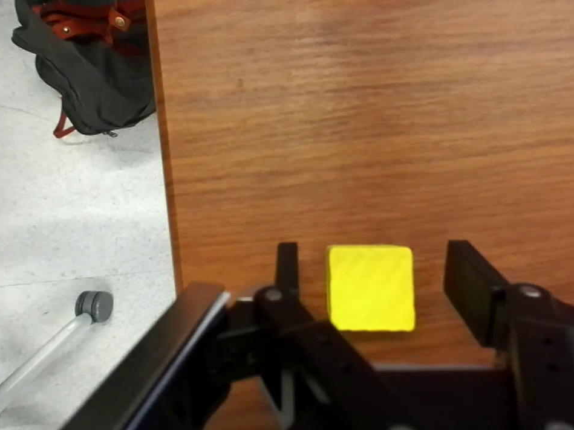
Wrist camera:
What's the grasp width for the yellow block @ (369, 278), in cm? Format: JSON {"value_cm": 3.0}
